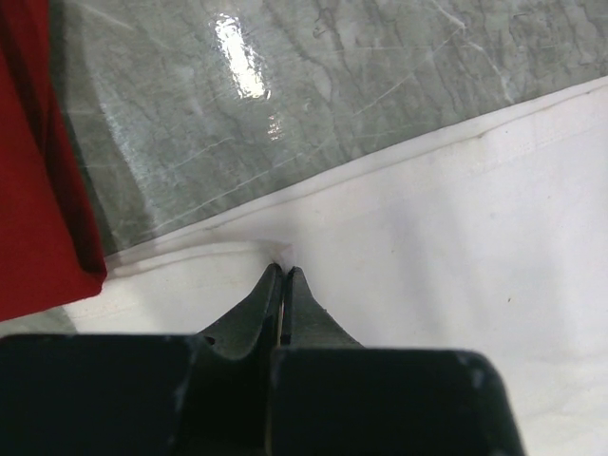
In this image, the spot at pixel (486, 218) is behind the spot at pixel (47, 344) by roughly 7.1 in.
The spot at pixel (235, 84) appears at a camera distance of 6.8 in.
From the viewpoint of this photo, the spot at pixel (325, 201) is 7.7 in away.
